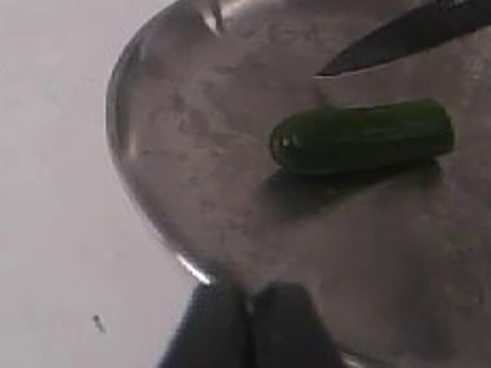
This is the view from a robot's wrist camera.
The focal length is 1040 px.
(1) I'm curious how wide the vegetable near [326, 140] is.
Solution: 0.024 metres.
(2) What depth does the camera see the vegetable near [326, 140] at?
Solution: 0.393 metres.
